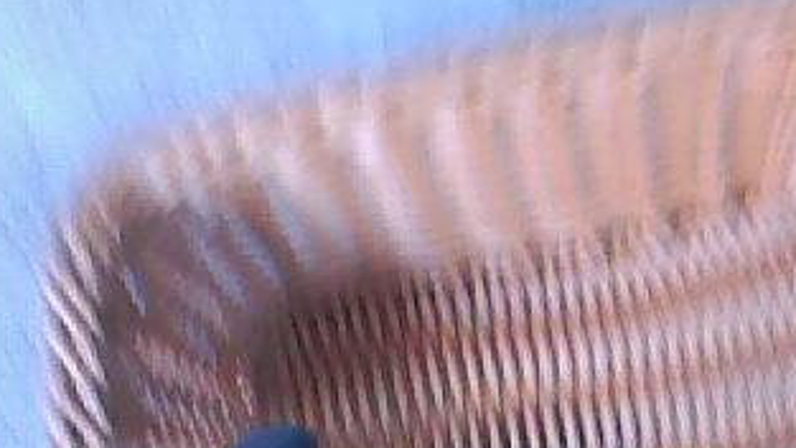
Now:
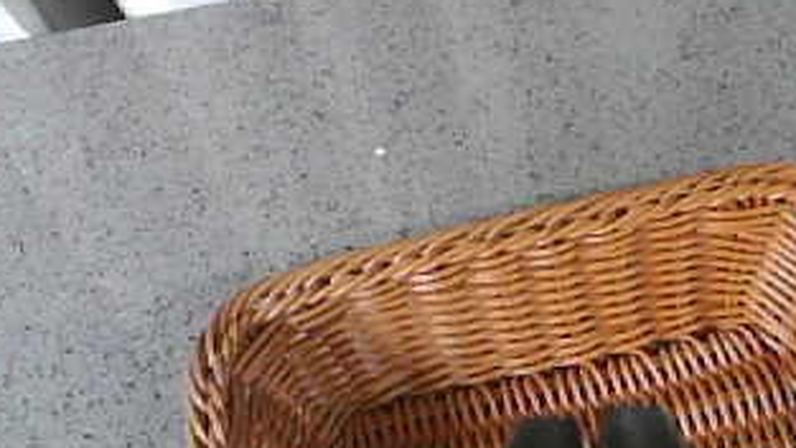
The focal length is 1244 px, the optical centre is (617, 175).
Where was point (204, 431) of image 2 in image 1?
[66, 350]
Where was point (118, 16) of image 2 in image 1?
out of view
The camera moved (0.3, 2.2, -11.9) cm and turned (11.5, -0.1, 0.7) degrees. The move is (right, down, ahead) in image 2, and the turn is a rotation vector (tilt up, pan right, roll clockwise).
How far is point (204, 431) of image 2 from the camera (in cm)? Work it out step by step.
Match in image 1: (66, 350)
Lens distortion: small
With the camera's turn undone = (66, 350) rotated by (-11.5, 0.1, -0.7) degrees = (44, 623)
Shift in y = 623 − 431 = 192 px
Pixels from centre = 623 − 175 = 448 px
Depth = (focal length × move down − pixels from centre × move ahead) ÷ shift = (1244 × 2.2 − 448 × (-11.9)) ÷ 192 = (2736.8 − (-5331.2)) ÷ 192 = 8068 ÷ 192 = 42.0 cm
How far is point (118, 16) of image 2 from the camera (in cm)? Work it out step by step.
Match in image 1: out of view, so can't triangulate
Estimated depth ≈ 64.7 cm
